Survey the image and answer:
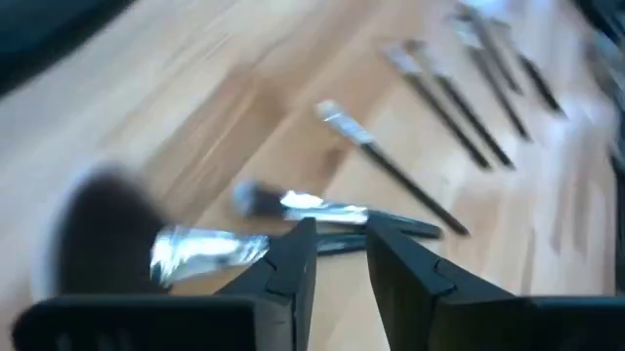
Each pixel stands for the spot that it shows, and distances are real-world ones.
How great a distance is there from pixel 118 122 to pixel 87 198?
0.035m

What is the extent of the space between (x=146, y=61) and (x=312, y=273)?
0.132m

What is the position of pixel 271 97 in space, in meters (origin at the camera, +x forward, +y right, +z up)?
(0.180, -0.024, 0.046)

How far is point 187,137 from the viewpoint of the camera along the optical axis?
151 millimetres

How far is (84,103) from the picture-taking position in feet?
0.438

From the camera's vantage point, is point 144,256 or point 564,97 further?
point 564,97

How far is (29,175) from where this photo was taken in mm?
118

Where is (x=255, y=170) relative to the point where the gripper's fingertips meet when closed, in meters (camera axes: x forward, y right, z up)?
(0.054, -0.041, 0.023)

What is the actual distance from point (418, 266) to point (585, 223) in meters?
0.367

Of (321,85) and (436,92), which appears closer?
(321,85)

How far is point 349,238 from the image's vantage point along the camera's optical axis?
0.590 ft

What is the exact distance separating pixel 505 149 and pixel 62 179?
32.1 cm

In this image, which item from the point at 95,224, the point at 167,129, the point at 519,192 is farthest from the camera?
the point at 519,192

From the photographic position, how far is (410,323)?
7.0 centimetres

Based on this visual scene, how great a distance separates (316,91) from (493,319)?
0.173 metres

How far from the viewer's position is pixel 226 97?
6.55 inches

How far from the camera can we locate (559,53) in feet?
1.366

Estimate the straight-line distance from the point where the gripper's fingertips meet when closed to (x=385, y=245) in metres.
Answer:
0.027

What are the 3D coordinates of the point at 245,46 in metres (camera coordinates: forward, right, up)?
(0.181, -0.040, 0.076)

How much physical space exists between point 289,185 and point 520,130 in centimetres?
26.4

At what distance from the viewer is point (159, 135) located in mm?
145

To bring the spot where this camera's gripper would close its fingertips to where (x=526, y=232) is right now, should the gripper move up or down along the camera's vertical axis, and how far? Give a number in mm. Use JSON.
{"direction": "down", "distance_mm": 28}

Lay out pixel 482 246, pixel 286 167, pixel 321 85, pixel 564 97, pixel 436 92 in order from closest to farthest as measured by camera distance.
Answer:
pixel 286 167, pixel 321 85, pixel 482 246, pixel 436 92, pixel 564 97

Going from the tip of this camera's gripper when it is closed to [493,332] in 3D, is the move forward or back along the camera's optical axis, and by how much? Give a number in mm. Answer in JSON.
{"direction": "back", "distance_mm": 67}

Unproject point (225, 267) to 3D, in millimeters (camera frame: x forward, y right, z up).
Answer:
(144, -41, -41)

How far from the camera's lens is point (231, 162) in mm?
159
